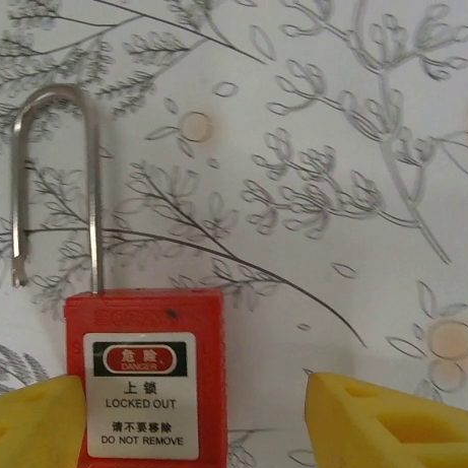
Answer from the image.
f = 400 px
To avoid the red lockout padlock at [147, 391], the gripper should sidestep right.
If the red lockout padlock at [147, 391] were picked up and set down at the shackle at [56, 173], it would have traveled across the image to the left.
